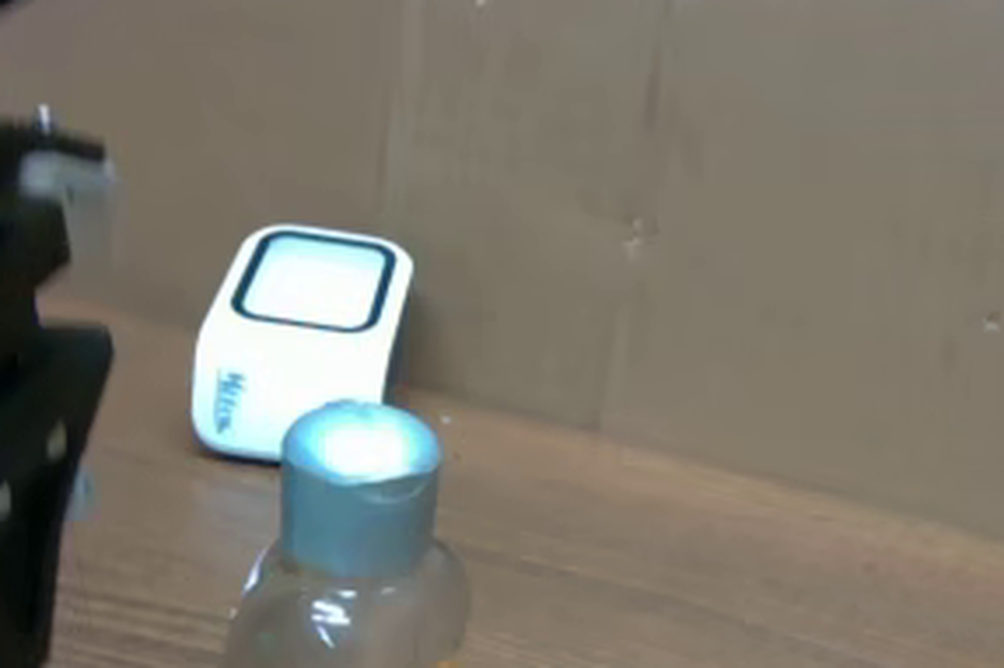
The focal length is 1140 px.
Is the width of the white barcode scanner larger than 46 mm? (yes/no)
yes
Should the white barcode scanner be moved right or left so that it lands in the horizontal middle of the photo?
right
